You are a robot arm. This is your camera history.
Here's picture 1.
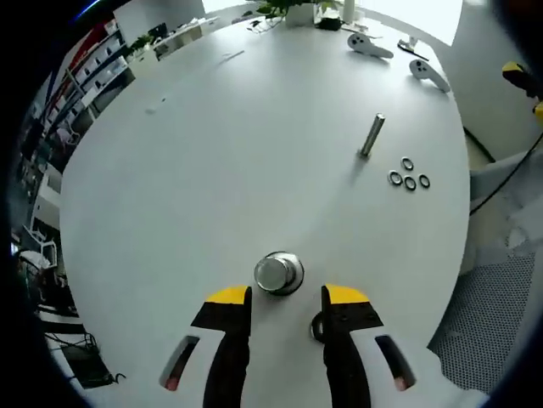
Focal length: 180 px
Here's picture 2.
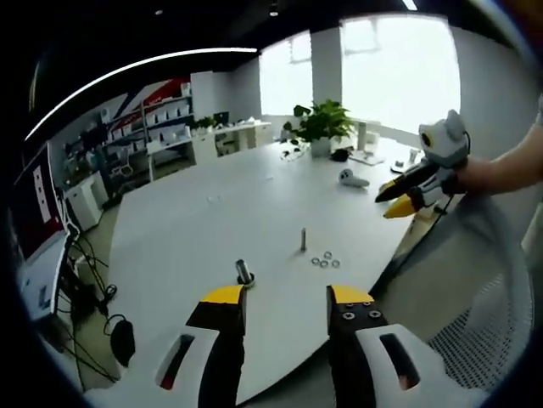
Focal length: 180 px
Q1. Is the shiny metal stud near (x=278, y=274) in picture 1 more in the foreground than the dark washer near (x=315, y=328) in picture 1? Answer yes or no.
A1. yes

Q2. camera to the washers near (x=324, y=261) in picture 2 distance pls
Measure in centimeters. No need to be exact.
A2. 37 cm

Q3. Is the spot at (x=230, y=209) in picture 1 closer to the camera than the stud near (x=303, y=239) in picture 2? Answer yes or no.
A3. yes

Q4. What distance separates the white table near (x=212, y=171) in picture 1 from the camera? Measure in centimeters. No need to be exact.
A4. 19 cm

